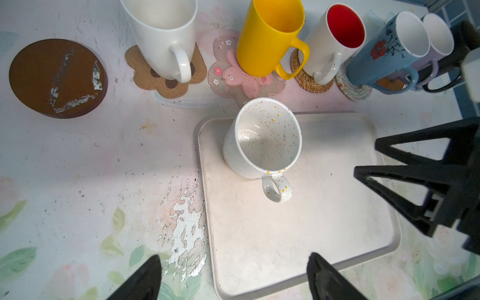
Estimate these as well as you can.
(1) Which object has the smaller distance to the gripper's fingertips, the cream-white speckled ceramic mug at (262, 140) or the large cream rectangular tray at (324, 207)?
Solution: cream-white speckled ceramic mug
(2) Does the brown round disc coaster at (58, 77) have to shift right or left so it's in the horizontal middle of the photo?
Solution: right
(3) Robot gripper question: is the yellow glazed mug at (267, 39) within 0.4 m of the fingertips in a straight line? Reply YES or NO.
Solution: YES.
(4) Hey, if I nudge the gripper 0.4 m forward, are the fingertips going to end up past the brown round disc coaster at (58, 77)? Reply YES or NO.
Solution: YES.
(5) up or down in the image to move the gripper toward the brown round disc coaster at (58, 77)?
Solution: up
